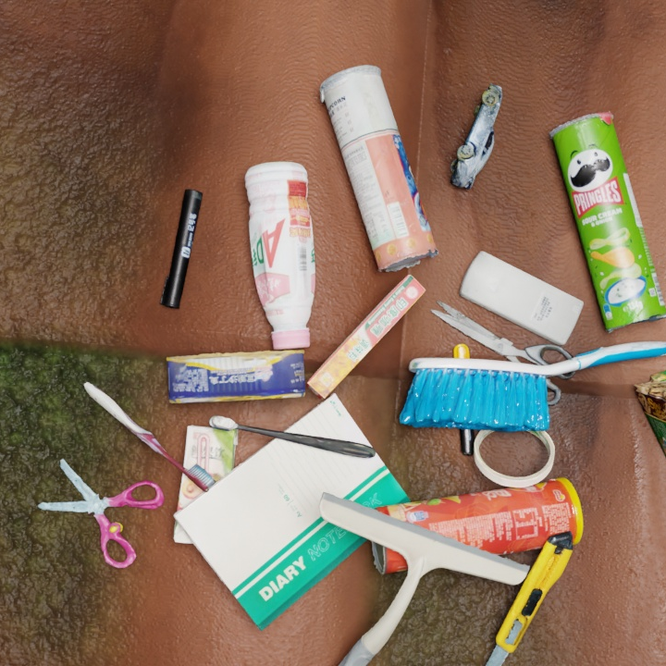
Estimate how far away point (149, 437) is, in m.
0.873
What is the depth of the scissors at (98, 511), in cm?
89.8
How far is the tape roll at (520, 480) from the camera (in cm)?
91.3
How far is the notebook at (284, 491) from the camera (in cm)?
88.9
